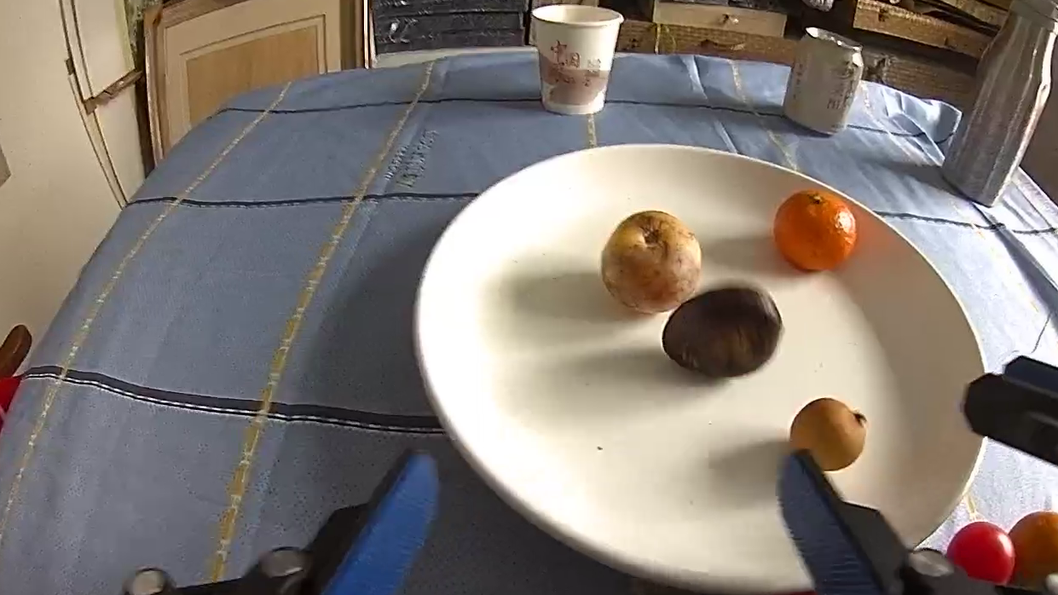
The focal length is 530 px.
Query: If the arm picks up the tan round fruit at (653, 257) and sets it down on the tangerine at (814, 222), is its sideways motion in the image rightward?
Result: yes
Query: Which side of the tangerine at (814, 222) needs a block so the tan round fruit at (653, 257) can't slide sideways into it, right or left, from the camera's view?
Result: left
